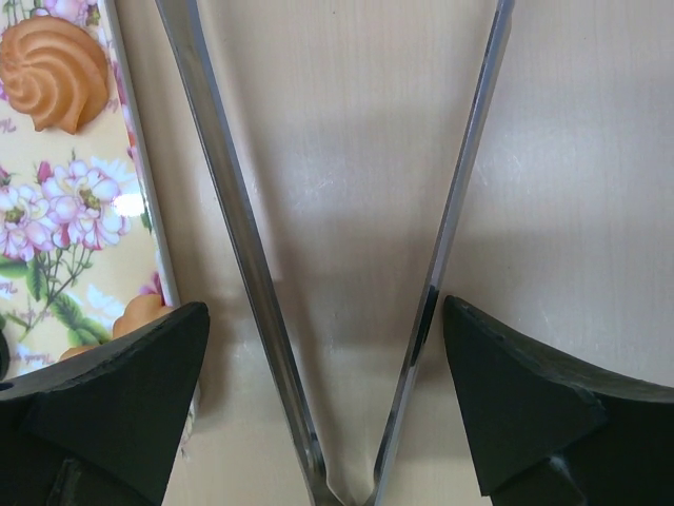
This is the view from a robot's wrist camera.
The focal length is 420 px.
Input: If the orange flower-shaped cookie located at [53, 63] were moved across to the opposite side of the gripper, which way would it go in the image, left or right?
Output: Right
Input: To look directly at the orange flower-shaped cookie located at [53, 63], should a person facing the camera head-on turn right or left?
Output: Right
